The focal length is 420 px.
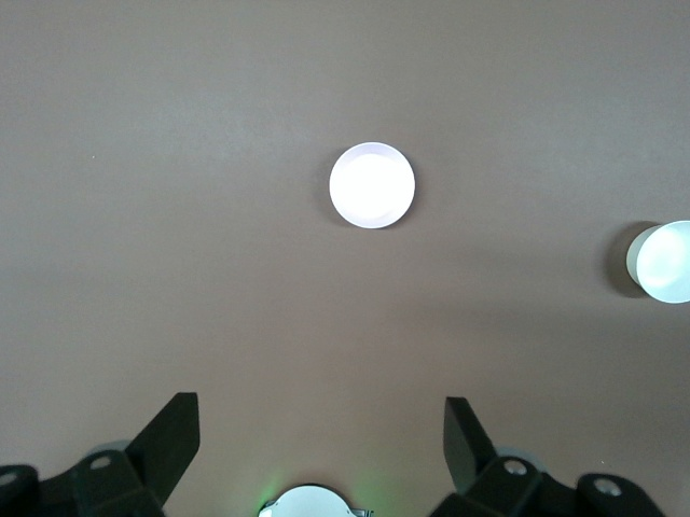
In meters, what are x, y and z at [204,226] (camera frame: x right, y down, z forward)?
(-0.227, -0.057, 0.657)

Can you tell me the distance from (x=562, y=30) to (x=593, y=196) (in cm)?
23.8

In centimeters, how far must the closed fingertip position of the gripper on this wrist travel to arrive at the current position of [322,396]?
56.2

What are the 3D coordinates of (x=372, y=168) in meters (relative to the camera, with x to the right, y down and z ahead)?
(0.036, -0.141, 0.621)

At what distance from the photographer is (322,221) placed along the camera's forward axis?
25.46 inches

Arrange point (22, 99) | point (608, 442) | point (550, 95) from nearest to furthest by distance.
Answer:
point (550, 95), point (22, 99), point (608, 442)

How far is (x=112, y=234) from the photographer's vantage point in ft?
2.190

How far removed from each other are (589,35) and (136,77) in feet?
2.148

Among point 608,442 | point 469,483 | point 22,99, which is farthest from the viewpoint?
point 608,442

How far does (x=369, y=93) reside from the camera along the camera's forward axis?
60.7 centimetres

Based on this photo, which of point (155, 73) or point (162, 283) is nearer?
point (155, 73)

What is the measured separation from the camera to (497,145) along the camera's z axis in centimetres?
61.1

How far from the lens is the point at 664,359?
657 millimetres

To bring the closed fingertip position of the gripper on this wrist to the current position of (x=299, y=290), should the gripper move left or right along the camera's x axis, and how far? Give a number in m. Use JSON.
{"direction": "left", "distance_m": 0.068}

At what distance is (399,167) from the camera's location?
61.2 cm

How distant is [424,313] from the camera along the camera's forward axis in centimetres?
66.5

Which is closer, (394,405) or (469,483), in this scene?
(469,483)

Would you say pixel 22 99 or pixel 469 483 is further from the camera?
pixel 22 99

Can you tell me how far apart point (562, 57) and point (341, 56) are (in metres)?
0.312

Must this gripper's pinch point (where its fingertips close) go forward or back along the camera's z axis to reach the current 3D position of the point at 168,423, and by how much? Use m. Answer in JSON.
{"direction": "back", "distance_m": 0.037}

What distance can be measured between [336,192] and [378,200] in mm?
65

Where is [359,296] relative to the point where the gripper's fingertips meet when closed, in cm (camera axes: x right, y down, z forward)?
(2.8, -0.9, 50.1)

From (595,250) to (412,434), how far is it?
1.367 feet

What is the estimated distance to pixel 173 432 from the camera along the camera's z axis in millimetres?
130

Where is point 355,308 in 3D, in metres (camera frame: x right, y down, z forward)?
(0.011, 0.073, 0.670)

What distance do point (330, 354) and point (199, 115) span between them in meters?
0.424

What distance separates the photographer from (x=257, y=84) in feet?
2.010
